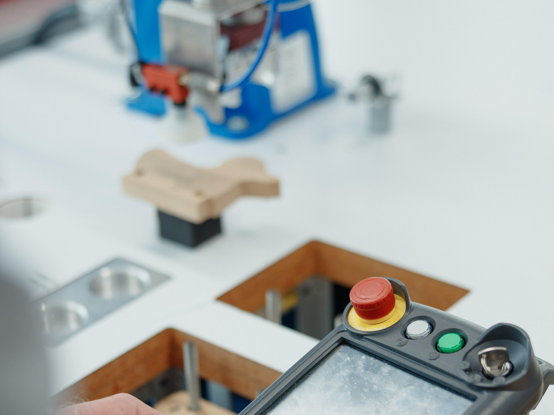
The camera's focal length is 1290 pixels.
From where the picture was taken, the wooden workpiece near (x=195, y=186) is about 113.6 centimetres away.
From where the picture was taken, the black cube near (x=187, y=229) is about 114.8 centimetres away.
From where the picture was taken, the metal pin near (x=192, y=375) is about 106.8 centimetres away.
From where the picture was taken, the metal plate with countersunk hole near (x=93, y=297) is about 110.3 centimetres away.
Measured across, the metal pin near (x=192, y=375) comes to 1.1 centimetres.
